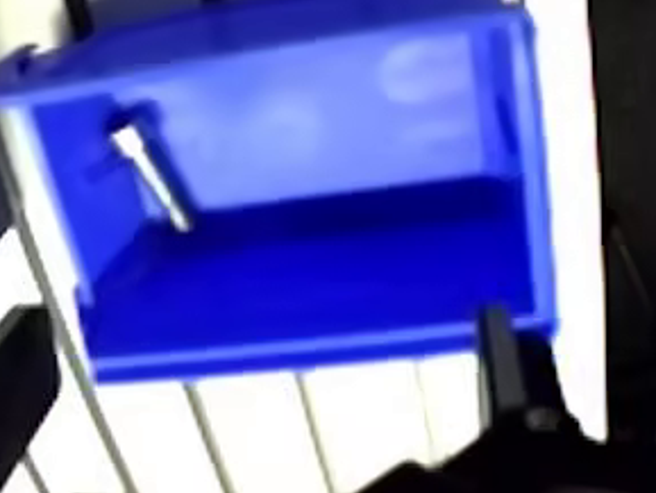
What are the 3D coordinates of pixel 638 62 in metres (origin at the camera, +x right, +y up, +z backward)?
(0.458, 0.273, -1.213)

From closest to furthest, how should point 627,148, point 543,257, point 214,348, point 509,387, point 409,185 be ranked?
point 509,387 < point 543,257 < point 214,348 < point 409,185 < point 627,148

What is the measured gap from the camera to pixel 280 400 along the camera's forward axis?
36.7cm

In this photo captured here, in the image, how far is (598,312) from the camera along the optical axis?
0.337 meters

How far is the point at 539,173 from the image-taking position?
0.232 meters

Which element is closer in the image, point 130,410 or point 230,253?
point 230,253

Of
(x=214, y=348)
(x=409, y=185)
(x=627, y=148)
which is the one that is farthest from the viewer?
(x=627, y=148)

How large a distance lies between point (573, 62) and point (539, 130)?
0.074 m

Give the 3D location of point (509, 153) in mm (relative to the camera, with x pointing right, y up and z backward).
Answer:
(62, 32, -294)

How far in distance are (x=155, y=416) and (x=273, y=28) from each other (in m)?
0.206

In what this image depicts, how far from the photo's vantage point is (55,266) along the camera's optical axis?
1.142 feet

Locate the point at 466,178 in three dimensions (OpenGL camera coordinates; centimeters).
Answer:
(4.9, 2.4, -30.8)

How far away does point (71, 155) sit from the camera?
0.293 metres

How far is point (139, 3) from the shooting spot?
0.291 meters

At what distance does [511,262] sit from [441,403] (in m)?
0.098

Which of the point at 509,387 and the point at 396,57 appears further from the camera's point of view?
the point at 396,57

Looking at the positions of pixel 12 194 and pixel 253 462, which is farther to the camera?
pixel 253 462

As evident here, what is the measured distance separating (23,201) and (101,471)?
144 millimetres

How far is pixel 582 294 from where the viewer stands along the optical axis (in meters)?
0.332

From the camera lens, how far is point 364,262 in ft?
0.974

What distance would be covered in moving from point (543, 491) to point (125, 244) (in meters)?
0.234

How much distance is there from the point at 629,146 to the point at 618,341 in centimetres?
36.5

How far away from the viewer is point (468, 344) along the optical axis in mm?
260
